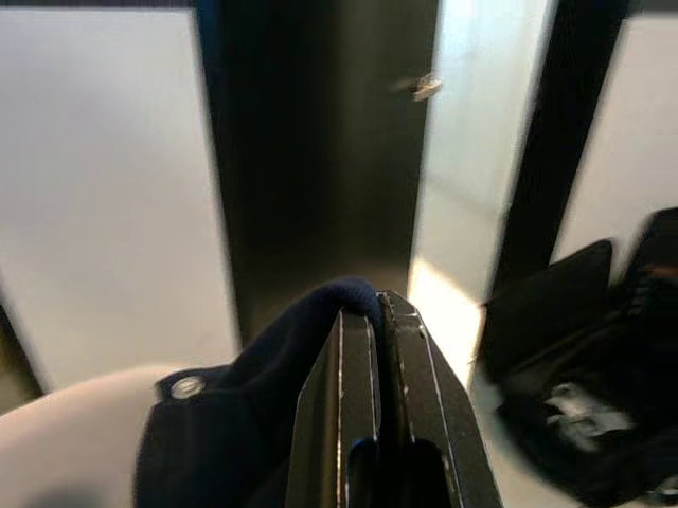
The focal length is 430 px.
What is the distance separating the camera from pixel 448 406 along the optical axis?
0.069 metres

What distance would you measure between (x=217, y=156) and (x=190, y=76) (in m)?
0.157

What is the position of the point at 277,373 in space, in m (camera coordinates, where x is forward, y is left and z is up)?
(0.109, 0.016, -0.031)

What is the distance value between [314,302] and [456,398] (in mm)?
42

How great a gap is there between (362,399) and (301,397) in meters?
0.014

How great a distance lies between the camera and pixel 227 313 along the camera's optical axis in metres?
0.840

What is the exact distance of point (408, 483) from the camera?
0.208 ft

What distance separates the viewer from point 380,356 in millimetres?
83

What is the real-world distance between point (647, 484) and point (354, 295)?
1136mm

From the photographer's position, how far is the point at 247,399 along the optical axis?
0.113 m

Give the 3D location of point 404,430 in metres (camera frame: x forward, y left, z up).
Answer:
(0.066, -0.010, -0.028)

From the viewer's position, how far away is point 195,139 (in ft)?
2.266

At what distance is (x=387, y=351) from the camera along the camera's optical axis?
81 millimetres

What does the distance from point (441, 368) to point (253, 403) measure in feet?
0.189

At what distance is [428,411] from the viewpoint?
0.068 metres

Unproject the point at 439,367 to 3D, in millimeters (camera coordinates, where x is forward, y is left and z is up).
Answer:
(75, -17, -21)

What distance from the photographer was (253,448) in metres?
0.106
